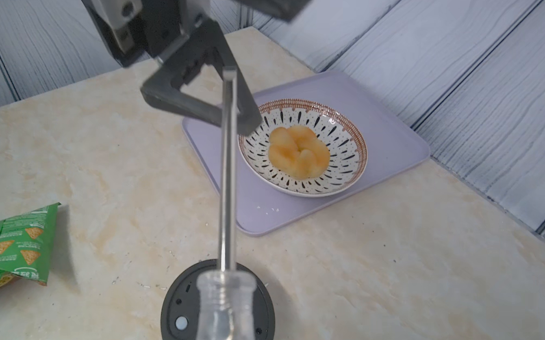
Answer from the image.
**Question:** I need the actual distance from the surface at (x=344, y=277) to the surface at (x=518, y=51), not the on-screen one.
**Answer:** roughly 36.6 cm

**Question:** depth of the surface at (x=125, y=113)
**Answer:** Estimated at 47.5 cm.

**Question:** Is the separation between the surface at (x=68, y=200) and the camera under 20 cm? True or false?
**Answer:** False

